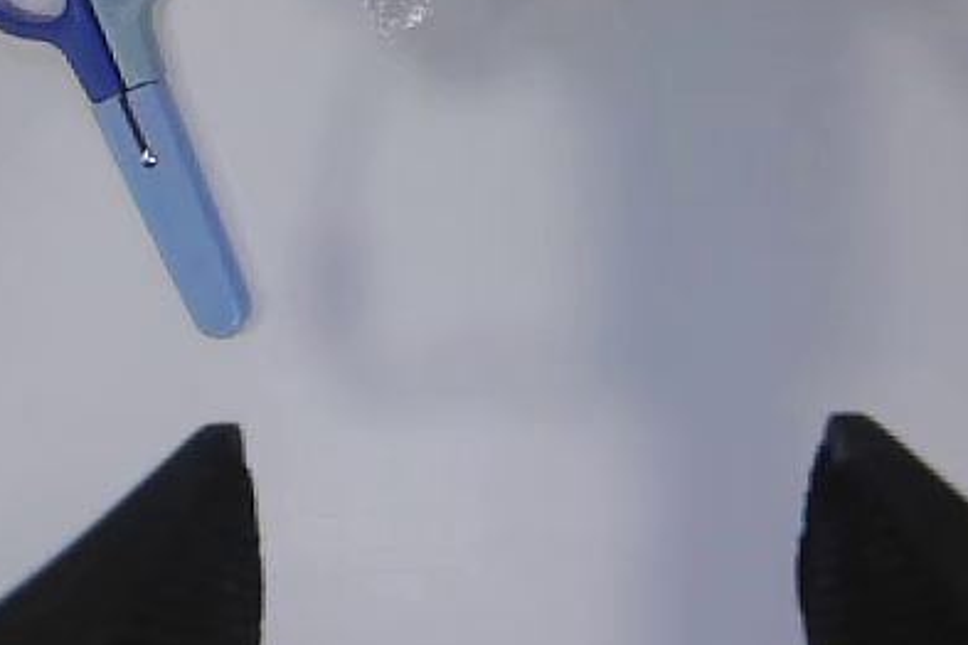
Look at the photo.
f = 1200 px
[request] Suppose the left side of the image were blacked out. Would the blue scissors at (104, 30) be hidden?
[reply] Yes.
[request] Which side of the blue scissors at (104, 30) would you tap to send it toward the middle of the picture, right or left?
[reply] Left.
